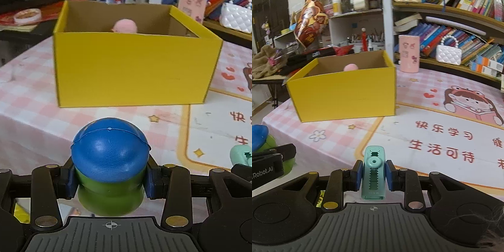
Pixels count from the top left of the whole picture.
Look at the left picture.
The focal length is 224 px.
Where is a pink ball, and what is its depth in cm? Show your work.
Location: (125, 27)
Edges: (113, 25), (136, 26)
Apparent size = √((136 - 113)² + (26 - 25)²) = 23 px
Physical size ≈ 4.6 cm
Depth = focal length × physical size / apparent size = 224 × 4.6 / 23 = 44.8 cm
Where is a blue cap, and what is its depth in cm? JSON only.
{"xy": [110, 165], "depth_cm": 9.7}
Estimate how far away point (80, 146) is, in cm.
10.5
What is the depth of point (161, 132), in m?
0.302
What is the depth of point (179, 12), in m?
0.423
